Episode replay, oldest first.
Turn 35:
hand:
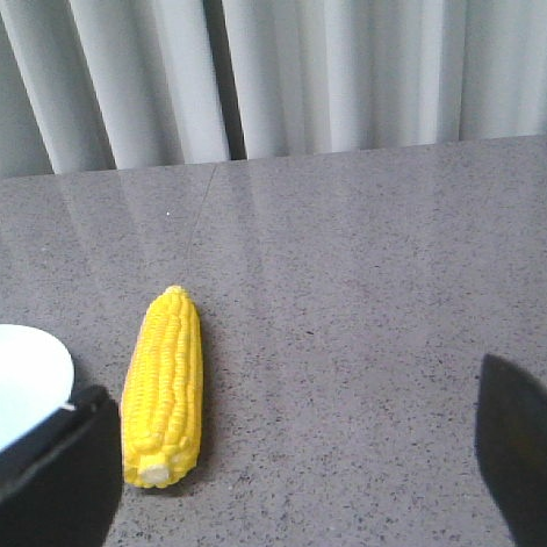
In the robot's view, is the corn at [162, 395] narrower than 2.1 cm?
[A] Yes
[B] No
[B] No
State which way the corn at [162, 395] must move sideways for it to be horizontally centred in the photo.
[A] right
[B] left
[A] right
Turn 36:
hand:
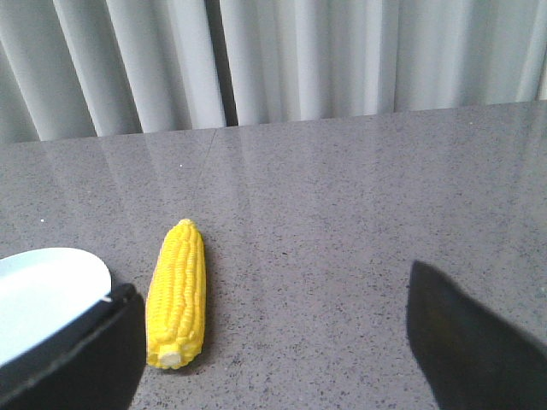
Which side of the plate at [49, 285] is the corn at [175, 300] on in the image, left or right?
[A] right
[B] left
[A] right
